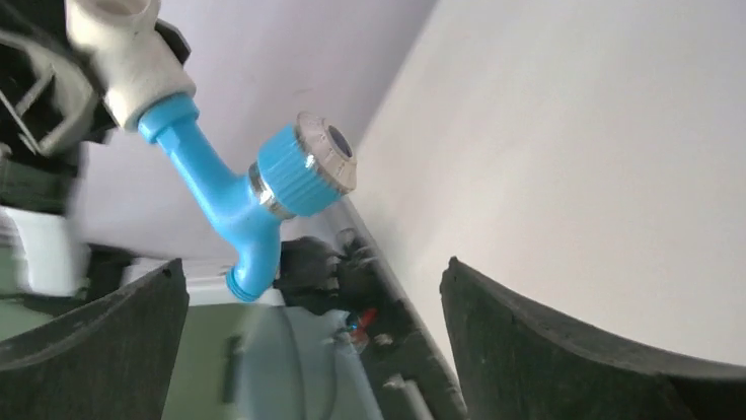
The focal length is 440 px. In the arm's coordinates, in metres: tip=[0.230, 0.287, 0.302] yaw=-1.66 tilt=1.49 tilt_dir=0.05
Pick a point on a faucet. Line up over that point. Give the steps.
Faucet: at (246, 192)
Where the gripper would land: (717, 357)
Offset right in the picture: about -0.019 m
Offset up in the picture: about 0.034 m
Picture right, in the arm's axes = (cos(yaw), sin(yaw)) = (cos(-1.66), sin(-1.66)) = (-0.089, -0.996)
Picture up, in the arm's axes = (-sin(yaw), cos(yaw)) = (0.996, -0.089)
Move = offset right * picture right + offset up * picture up = -0.019 * (-0.089, -0.996) + 0.034 * (0.996, -0.089) = (0.036, 0.016) m
Target = tip + move = (0.230, 0.287) + (0.036, 0.016) = (0.266, 0.303) m
Distance to move = sqrt(0.036^2 + 0.016^2) = 0.039 m
Already lined up (within 0.02 m)? 0.039 >= 0.02, so no
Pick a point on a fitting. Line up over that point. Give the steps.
Fitting: at (125, 40)
Where the gripper would land: (717, 357)
Offset right in the picture: about -0.027 m
Offset up in the picture: about 0.097 m
Picture right, in the arm's axes = (cos(yaw), sin(yaw)) = (cos(-1.66), sin(-1.66)) = (-0.089, -0.996)
Picture up, in the arm's axes = (-sin(yaw), cos(yaw)) = (0.996, -0.089)
Move = offset right * picture right + offset up * picture up = -0.027 * (-0.089, -0.996) + 0.097 * (0.996, -0.089) = (0.099, 0.018) m
Target = tip + move = (0.230, 0.287) + (0.099, 0.018) = (0.329, 0.305) m
Distance to move = sqrt(0.099^2 + 0.018^2) = 0.101 m
Already lined up (within 0.02 m)? 0.101 >= 0.02, so no
